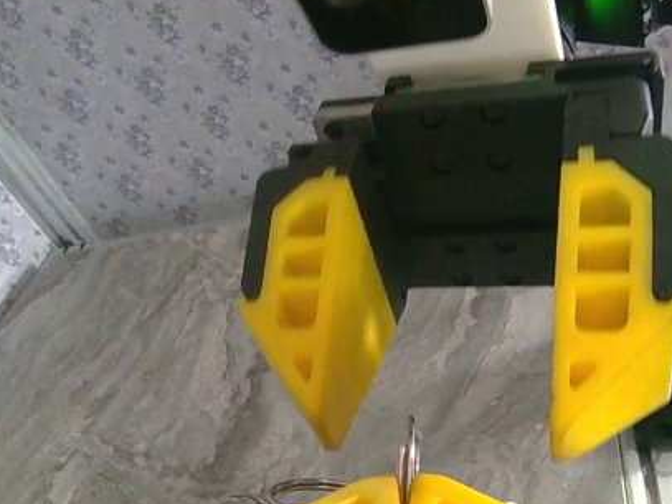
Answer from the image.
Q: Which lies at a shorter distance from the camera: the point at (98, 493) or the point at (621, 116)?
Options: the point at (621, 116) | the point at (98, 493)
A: the point at (621, 116)
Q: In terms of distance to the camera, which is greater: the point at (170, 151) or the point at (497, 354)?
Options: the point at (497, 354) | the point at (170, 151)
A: the point at (170, 151)
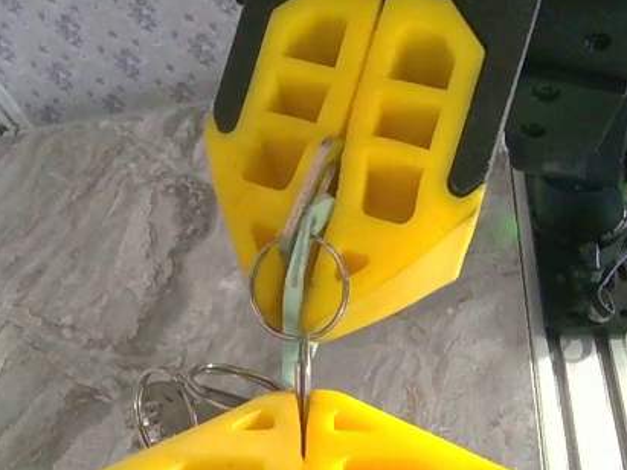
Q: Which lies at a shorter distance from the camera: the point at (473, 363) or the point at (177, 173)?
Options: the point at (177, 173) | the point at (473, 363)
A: the point at (473, 363)
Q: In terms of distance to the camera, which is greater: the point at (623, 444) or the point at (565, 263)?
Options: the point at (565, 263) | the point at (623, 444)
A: the point at (565, 263)
